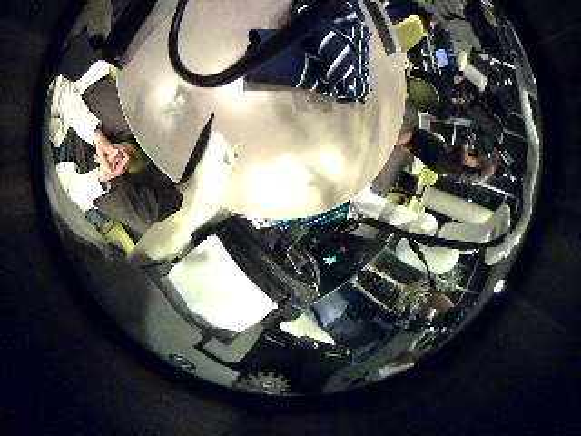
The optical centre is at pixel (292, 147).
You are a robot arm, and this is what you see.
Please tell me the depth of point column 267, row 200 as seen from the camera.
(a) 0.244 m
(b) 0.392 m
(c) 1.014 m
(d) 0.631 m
a
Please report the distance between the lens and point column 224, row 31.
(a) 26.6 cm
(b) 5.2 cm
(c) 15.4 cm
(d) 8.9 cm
c
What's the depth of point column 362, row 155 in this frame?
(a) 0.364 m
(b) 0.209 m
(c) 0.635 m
a
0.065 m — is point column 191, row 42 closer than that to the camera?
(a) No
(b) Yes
a
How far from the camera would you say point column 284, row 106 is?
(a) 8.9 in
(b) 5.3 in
a
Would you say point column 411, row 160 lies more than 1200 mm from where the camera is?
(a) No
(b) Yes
b
